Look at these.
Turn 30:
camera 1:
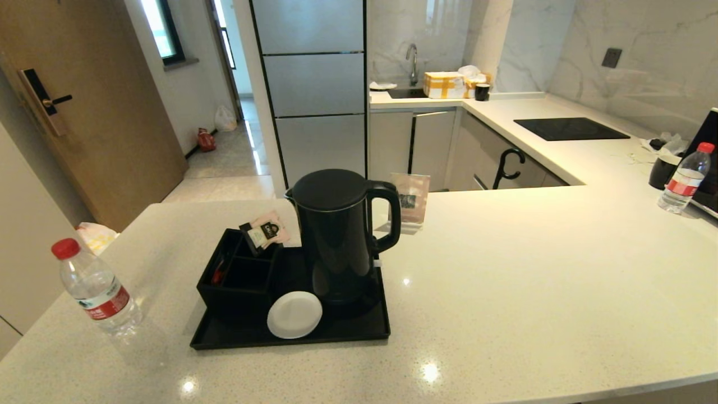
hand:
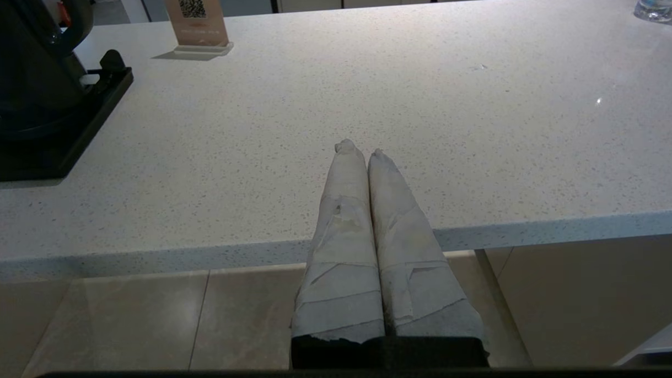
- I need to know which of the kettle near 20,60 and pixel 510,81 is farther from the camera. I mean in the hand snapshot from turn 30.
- Pixel 510,81.
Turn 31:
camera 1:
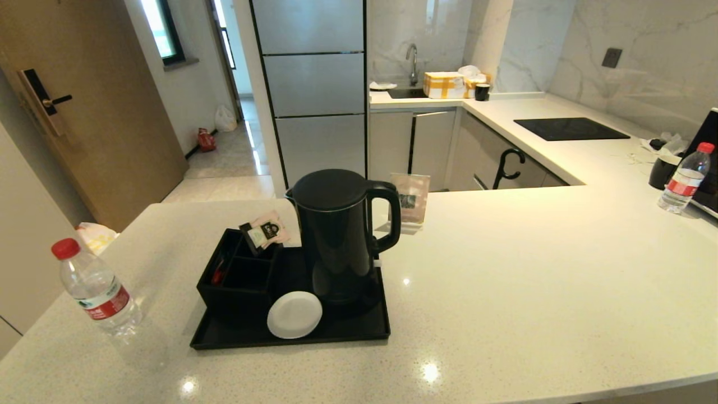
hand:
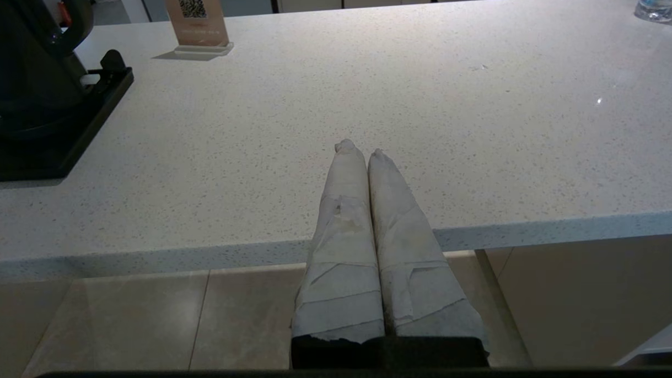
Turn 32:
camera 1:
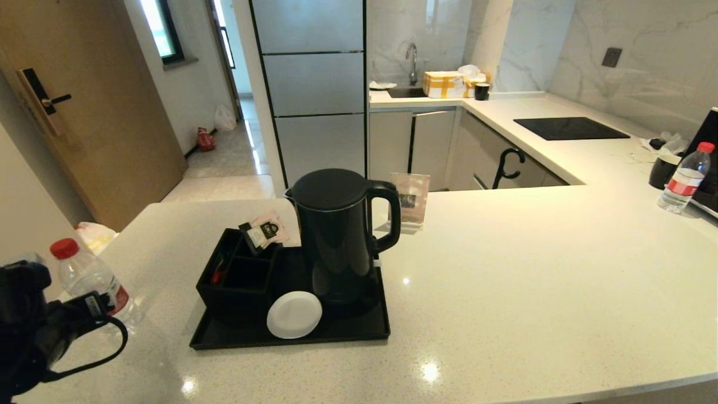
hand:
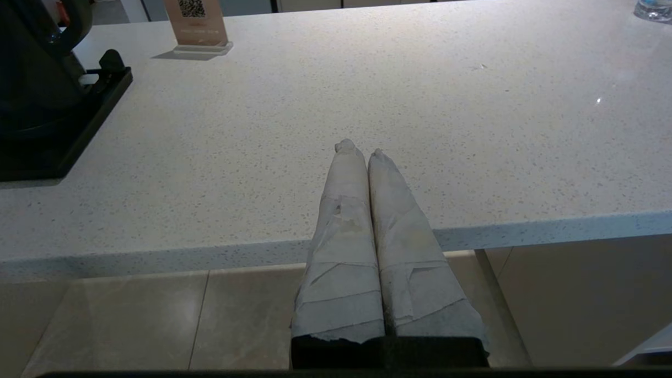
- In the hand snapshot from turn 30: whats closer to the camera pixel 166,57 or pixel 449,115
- Pixel 449,115.
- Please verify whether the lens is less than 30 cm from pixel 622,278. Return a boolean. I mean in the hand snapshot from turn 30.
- False
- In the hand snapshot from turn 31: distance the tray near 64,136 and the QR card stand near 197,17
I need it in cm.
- 29.4 cm.
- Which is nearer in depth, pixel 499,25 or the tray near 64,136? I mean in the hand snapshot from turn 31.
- The tray near 64,136.
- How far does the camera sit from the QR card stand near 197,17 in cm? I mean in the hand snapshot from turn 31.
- 59.3 cm.
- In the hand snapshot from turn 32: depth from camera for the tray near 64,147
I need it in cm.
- 41.4 cm.
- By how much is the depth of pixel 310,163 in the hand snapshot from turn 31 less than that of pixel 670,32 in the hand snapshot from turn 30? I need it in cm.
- 19.1 cm.
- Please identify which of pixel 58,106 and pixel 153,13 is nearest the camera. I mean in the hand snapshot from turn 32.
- Pixel 58,106.
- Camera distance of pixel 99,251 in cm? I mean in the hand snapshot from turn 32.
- 32.4 cm.
